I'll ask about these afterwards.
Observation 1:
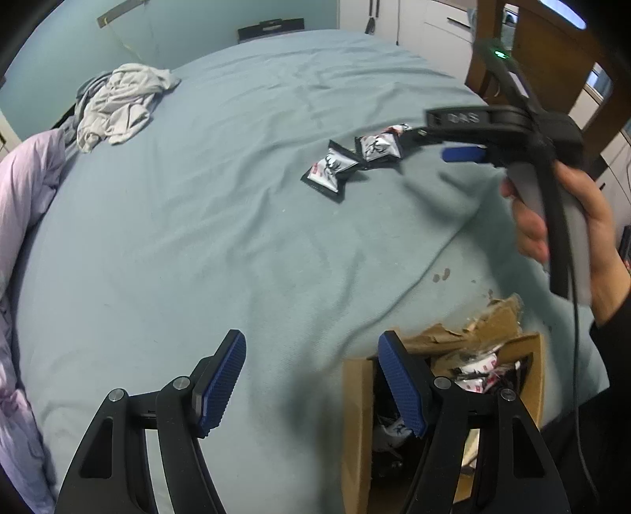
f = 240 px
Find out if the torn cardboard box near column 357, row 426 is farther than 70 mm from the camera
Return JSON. {"value": true}
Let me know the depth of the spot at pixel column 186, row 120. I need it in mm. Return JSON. {"value_mm": 344}
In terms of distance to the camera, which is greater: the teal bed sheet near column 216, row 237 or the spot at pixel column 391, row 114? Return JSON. {"value": "spot at pixel column 391, row 114"}
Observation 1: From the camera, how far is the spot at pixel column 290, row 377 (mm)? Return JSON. {"value_mm": 197}
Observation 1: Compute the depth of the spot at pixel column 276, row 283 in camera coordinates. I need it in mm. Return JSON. {"value_mm": 229}
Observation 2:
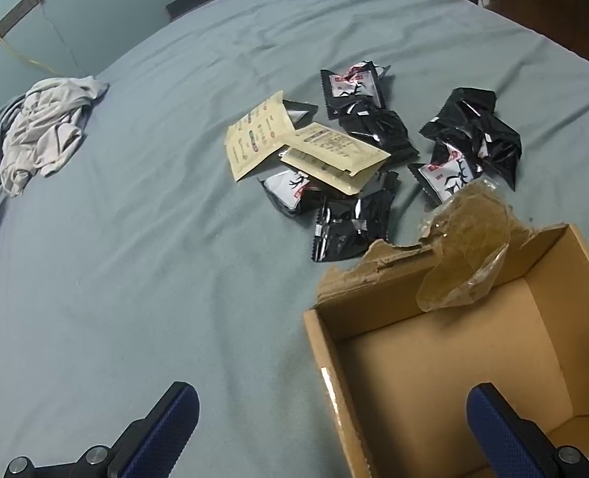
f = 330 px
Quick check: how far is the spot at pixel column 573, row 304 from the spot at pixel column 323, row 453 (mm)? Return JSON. {"value_mm": 199}
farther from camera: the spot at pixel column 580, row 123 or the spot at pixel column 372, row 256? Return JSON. {"value": "spot at pixel column 580, row 123"}
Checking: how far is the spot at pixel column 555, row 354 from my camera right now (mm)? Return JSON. {"value_mm": 174}
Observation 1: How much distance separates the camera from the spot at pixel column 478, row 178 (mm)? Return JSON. {"value_mm": 278}
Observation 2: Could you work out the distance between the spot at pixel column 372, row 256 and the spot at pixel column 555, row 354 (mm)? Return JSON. {"value_mm": 171}
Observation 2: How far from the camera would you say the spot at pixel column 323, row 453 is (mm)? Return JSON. {"value_mm": 183}
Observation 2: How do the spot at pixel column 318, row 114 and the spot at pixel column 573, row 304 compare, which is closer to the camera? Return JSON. {"value": "spot at pixel column 573, row 304"}
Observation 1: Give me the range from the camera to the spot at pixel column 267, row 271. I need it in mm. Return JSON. {"value_mm": 233}
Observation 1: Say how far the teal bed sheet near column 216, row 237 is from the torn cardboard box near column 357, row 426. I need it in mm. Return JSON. {"value_mm": 222}
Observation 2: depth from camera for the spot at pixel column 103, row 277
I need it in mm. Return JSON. {"value_mm": 311}
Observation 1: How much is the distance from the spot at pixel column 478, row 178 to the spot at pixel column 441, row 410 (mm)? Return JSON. {"value_mm": 345}
